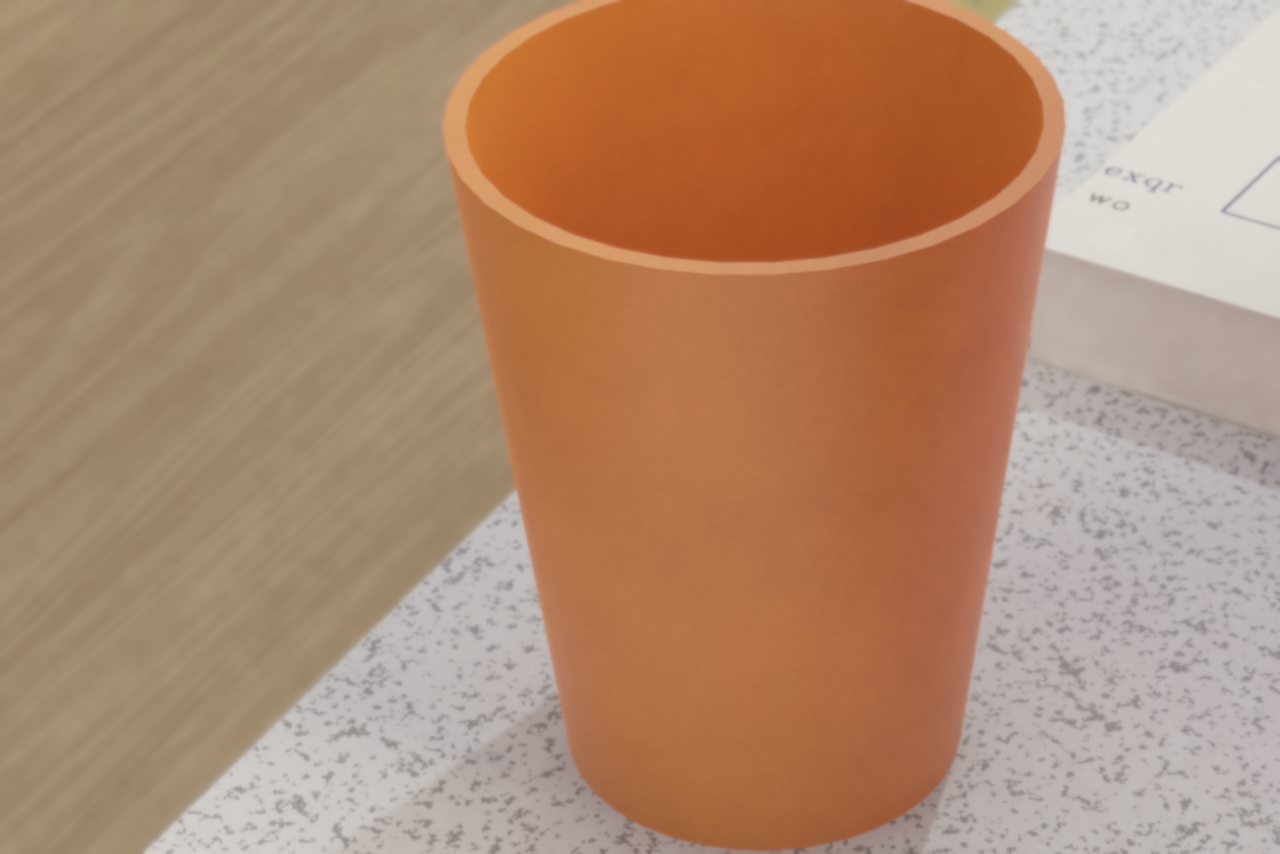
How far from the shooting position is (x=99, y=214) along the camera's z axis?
3.076 feet

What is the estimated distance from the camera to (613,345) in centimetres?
52.8

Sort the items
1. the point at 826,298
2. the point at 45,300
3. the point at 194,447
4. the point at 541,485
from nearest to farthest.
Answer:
the point at 826,298 → the point at 541,485 → the point at 45,300 → the point at 194,447

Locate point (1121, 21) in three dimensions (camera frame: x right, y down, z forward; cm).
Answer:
(9.6, -8.1, 79.6)

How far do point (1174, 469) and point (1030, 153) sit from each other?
0.120m

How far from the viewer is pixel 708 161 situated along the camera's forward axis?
0.595 m

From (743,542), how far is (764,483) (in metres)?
0.011

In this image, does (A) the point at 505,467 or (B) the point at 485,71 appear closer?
(B) the point at 485,71

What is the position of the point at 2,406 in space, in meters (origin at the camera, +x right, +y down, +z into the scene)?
(-0.147, -0.005, 0.922)

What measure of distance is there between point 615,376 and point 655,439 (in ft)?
0.036

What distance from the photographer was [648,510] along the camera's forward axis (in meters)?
0.545

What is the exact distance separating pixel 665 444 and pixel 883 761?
0.230 ft

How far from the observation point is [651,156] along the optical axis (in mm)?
592

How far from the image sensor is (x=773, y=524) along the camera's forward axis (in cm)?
54.2

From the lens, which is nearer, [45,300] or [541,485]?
[541,485]

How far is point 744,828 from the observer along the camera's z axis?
580mm

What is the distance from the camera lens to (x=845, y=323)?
1.711 feet

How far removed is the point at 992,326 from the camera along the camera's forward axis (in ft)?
1.768

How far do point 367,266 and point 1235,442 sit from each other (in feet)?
1.391

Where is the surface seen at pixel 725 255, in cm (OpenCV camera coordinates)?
(1.3, -2.6, 60.2)

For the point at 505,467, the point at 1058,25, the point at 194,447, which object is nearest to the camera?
the point at 1058,25
